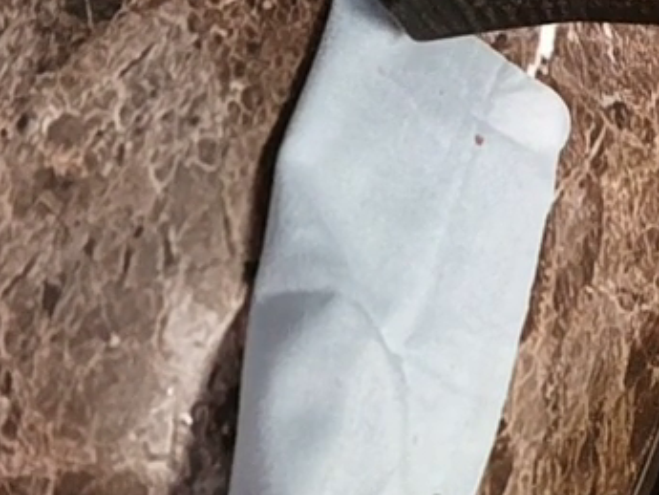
larger camera distance point 457,396 or point 41,411:
point 457,396
depth at point 463,467 (metres):
0.13
point 417,297 vs point 33,12 nearer:
point 33,12
point-to-point distance point 41,411–point 23,193 (metres):
0.03
